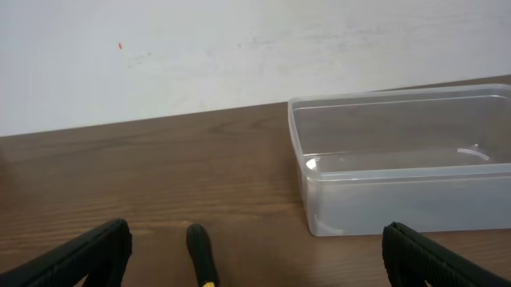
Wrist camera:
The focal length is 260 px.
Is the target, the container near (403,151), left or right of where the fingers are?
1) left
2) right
2) right
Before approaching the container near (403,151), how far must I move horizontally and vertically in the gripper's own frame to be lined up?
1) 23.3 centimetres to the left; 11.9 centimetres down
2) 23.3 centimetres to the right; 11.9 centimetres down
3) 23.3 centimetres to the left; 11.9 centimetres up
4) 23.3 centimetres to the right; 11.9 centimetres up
2) 23.3 centimetres to the right; 11.9 centimetres down
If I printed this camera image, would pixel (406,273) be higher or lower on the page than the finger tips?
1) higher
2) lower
2) lower
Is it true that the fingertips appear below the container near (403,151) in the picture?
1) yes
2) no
1) yes
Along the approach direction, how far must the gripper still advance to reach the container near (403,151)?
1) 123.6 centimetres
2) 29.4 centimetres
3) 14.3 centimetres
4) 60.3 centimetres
2) 29.4 centimetres
